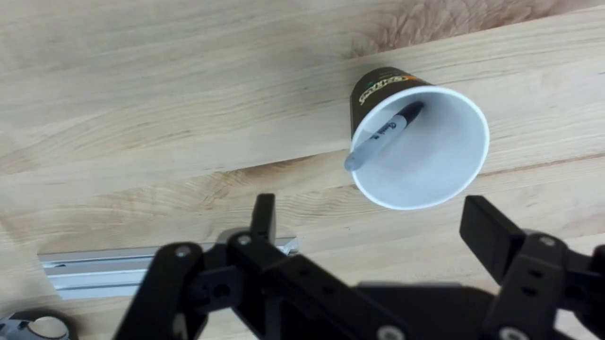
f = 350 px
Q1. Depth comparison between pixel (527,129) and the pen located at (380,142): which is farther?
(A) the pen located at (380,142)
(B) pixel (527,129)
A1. B

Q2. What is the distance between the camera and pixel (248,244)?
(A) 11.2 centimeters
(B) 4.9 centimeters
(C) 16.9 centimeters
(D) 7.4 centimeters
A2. A

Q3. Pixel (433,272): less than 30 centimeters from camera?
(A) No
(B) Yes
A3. A

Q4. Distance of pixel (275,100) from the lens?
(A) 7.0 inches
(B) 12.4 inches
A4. B

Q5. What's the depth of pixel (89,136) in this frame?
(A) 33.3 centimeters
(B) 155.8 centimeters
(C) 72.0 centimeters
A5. A

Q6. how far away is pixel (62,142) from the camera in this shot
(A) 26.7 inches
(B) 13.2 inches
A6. B

